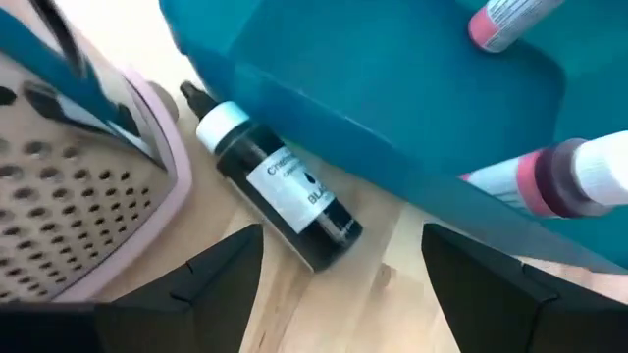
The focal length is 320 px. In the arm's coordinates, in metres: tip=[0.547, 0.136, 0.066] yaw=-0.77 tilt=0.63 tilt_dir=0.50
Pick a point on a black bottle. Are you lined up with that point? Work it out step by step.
Black bottle: pixel (281, 201)
Where the gripper would land if it went straight down: (318, 242)
Gap right in the picture: about -0.019 m
Gap up in the picture: about 0.019 m
Picture right, in the arm's axes = (cos(yaw), sin(yaw)) = (cos(-0.77), sin(-0.77)) = (0.718, -0.696)
Picture up, in the arm's axes = (-sin(yaw), cos(yaw)) = (0.696, 0.718)
Move = gap right * picture right + gap up * picture up = -0.019 * (0.718, -0.696) + 0.019 * (0.696, 0.718) = (0.000, 0.027) m
New position = tip + move = (0.547, 0.136) + (0.000, 0.027) = (0.547, 0.163) m
Length of the move = sqrt(0.000^2 + 0.027^2) = 0.027 m
Lined up (within 0.02 m)? 0.027 >= 0.02, so no
